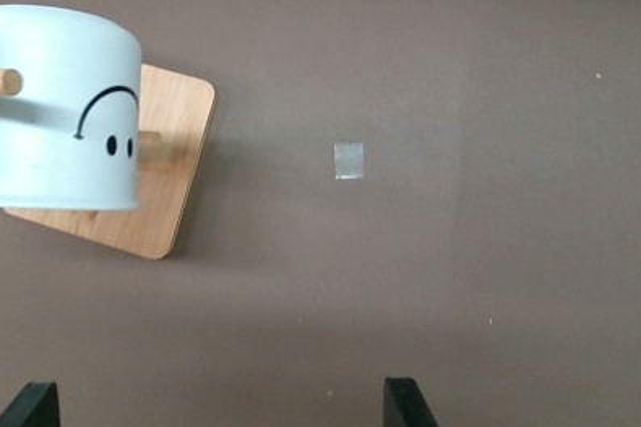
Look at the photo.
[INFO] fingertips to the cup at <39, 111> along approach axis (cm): 10.9
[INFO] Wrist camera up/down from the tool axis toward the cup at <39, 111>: up
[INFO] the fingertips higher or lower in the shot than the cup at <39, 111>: lower
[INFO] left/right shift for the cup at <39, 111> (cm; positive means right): -8.5
